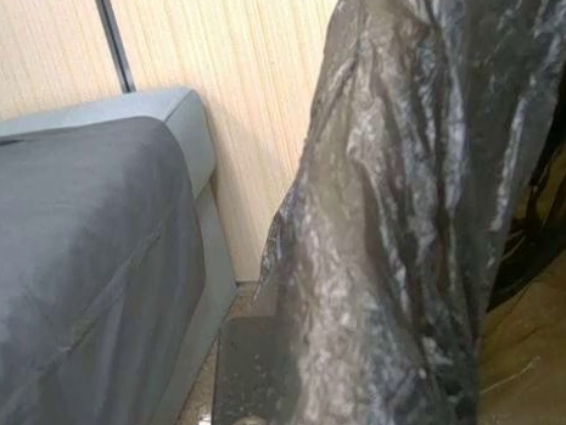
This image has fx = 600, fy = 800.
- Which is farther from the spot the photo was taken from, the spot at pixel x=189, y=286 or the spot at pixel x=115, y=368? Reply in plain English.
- My answer is the spot at pixel x=189, y=286.
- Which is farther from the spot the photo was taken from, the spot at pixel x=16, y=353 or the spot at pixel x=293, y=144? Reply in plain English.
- My answer is the spot at pixel x=293, y=144.
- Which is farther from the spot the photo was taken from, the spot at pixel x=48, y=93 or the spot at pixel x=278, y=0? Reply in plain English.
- My answer is the spot at pixel x=48, y=93.
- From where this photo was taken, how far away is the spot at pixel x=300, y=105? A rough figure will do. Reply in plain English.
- The spot at pixel x=300, y=105 sits about 83cm away.
